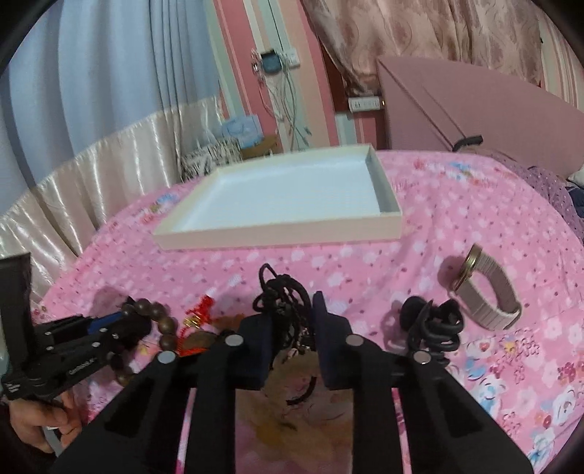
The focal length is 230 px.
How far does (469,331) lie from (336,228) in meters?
0.16

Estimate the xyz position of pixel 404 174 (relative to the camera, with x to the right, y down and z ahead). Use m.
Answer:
(0.175, -0.102, 0.312)

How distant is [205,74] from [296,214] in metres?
1.06

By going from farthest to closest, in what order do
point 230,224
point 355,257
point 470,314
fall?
point 230,224
point 355,257
point 470,314

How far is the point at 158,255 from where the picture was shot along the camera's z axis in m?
0.30

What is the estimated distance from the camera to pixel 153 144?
1.889 ft

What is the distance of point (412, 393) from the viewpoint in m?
0.05

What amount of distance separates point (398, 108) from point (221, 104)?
86.5cm

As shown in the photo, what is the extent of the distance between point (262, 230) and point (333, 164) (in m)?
0.24

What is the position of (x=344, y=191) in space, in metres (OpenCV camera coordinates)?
(0.075, -0.070, 0.320)

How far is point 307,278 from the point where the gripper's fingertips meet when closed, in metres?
0.08

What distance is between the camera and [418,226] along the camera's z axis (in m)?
0.22

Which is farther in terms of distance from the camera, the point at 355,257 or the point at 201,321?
the point at 355,257

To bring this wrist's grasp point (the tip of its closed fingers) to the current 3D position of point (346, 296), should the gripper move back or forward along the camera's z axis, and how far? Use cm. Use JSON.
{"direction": "forward", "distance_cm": 5.3}

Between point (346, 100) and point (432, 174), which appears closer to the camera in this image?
point (432, 174)

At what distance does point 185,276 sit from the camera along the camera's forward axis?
24.8 cm

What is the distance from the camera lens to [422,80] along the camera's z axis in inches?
25.61

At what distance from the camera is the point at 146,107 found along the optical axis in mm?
504

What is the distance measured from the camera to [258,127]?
101.7 cm

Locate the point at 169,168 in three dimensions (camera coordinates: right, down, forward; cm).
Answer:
(-41.1, -23.8, 64.4)

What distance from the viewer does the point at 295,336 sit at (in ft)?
0.35

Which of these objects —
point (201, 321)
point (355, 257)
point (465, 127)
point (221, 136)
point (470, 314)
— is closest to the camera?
point (470, 314)

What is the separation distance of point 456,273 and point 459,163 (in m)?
0.29

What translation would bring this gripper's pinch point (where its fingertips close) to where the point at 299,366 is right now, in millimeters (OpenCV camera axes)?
(4, 53, 12)

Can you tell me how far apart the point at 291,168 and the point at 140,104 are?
1.843 feet

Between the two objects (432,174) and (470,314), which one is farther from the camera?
(432,174)

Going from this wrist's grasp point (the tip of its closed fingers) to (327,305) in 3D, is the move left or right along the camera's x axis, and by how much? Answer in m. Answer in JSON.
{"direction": "right", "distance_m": 0.028}
